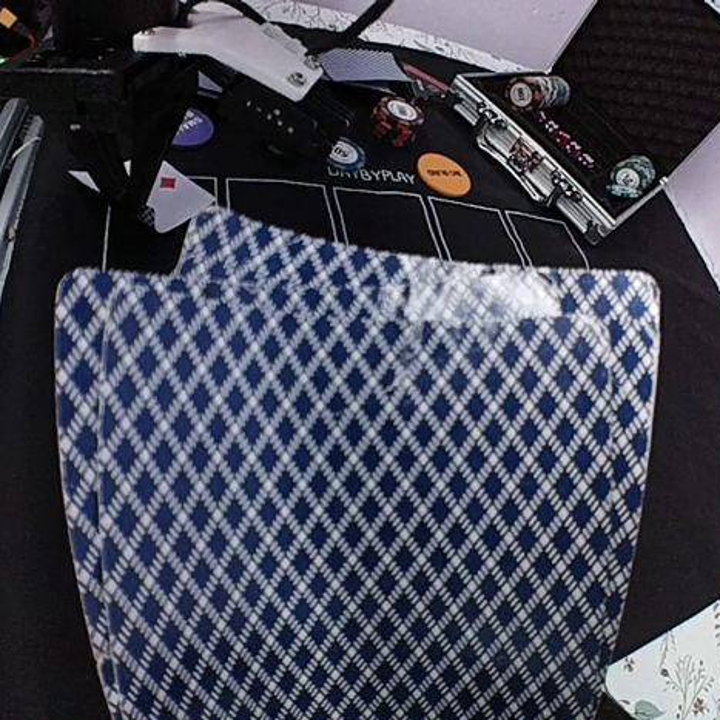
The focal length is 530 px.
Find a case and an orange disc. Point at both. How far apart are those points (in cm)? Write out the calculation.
Case: pixel (656, 70), depth ≈ 46.8 cm
Orange disc: pixel (443, 176), depth ≈ 41.0 cm
Difference in the image plane ≈ 31.7 cm
Depth difference = 46.8 − 41.0 = 5.8 cm
Straight-line distance = √(difference in the image plane² + depth difference²) = √(31.7² + 5.8²) = 32.2 cm
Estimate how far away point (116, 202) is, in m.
0.24
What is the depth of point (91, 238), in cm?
25.7
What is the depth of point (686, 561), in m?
0.32
